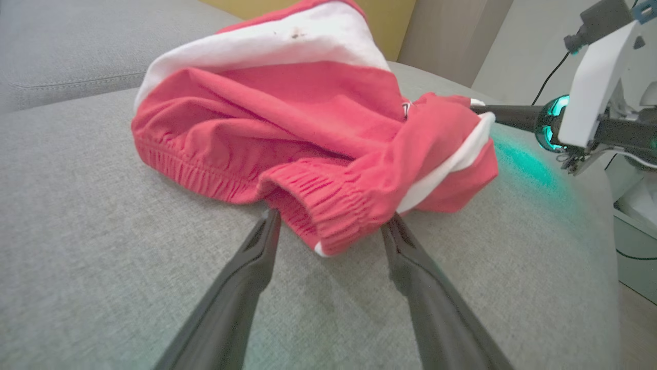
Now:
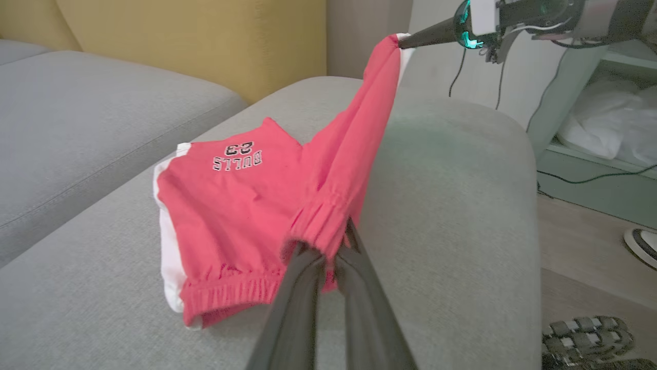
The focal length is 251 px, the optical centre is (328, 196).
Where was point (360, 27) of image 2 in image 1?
[442, 36]
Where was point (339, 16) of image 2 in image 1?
[424, 21]
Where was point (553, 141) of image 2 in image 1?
[614, 206]
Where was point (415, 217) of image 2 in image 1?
[495, 196]
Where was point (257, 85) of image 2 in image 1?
hidden
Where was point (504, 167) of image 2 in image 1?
[592, 189]
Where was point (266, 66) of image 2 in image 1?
hidden
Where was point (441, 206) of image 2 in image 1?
[525, 197]
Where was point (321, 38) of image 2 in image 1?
[399, 37]
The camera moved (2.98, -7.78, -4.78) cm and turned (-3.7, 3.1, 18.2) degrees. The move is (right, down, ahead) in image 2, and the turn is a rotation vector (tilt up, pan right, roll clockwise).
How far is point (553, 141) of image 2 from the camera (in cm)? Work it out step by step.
Match in image 1: (614, 206)
Lens distortion: too large to triangulate
Depth by eye ≈ 63.4 cm
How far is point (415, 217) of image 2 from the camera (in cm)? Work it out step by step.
Match in image 1: (495, 196)
Lens distortion: small
Without the rotation = (495, 196) rotated by (3.7, -3.1, -18.2) degrees = (467, 131)
Disparity in y = 131 − 217 = -86 px
Pixels from centre = 131 − 196 = -65 px
Depth = (focal length × move down − pixels from centre × move ahead) ÷ disparity = (251 × (-7.78) − (-65) × (-4.78)) ÷ (-86) = (-1952.78 − 310.7) ÷ (-86) = -2263.48 ÷ (-86) = 26.3 cm
